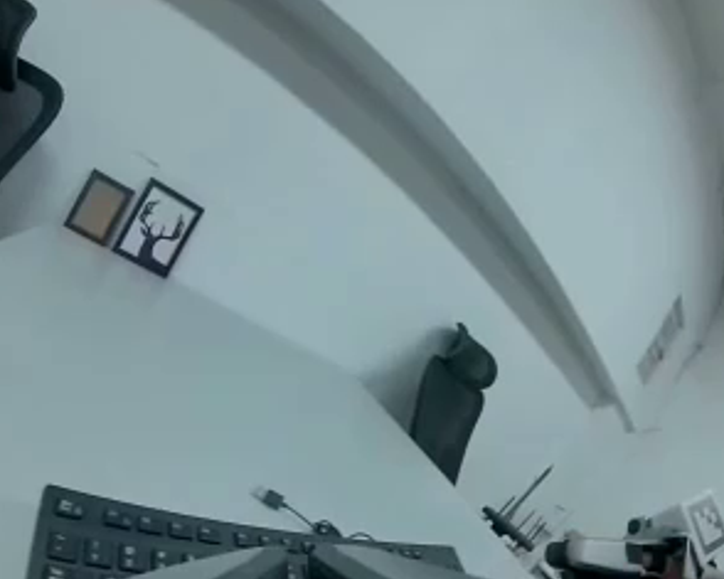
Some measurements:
### What's the depth to the point at column 562, row 365?
1759 millimeters

### Let me know the depth of the point at column 43, row 139.
669 millimeters

### What's the distance to the point at column 313, row 526 from the camera position?
317 millimeters

### Can you tell how far the point at column 215, row 141 is from the camera?
862 millimeters

### Estimate the distance from the camera to the point at column 594, row 449.
2255 millimeters

